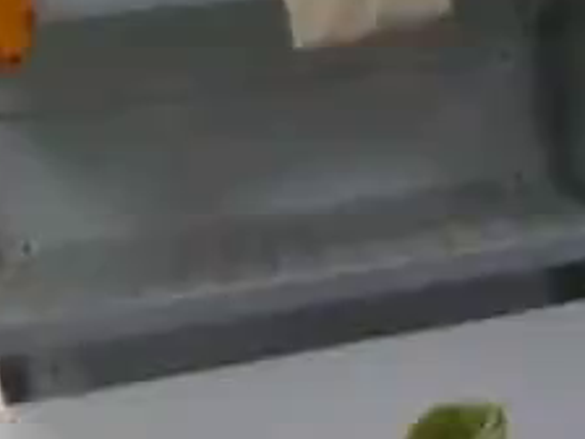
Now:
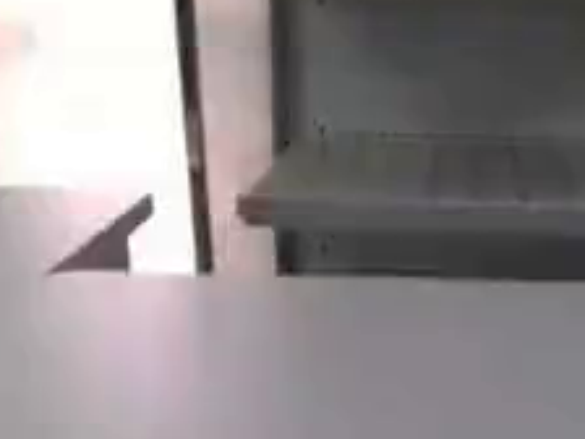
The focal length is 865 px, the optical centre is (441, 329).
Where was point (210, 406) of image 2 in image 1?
out of view
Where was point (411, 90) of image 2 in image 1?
[111, 191]
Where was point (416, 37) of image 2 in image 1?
[104, 138]
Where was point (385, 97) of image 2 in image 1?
[85, 203]
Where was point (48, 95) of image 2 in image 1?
out of view
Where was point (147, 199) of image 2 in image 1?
out of view
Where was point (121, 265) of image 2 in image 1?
out of view
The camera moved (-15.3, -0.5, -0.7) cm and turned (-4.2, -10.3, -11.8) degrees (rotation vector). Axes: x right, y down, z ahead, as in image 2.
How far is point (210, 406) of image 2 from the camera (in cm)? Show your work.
Same point in image 1: out of view, so can't triangulate
Estimated depth ~ 42.7 cm
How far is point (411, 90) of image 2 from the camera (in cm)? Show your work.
Same point in image 1: (111, 191)
Lens distortion: small
With the camera's turn undone = (111, 191) rotated by (4.2, 10.3, 11.8) degrees = (314, 86)
Shift in x = 314 - 411 = -97 px
Pixels from centre = 314 - 441 = -127 px
Depth = (focal length * move right - pixels from centre * move ahead) / shift = (865 * (-15.3) - (-127) * (-0.7)) / (-97) = (-13234.5 - 88.9) / (-97) = -13323.4 / (-97) = 137.4 cm
